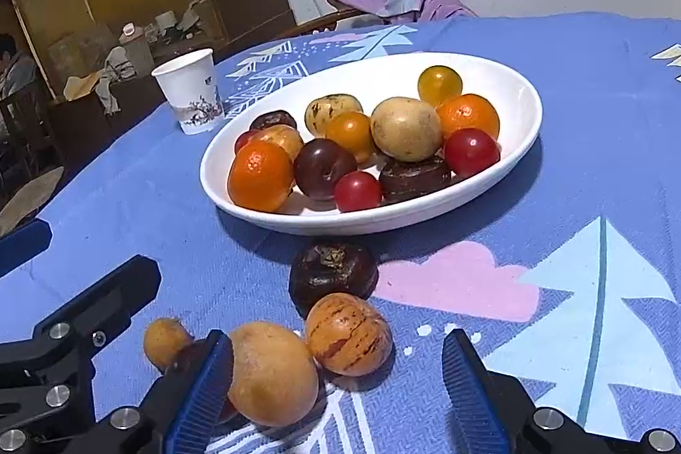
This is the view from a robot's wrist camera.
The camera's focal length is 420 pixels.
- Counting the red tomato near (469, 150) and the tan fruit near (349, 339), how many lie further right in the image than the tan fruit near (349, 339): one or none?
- One
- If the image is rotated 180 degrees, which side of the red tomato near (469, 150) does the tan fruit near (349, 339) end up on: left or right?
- Right
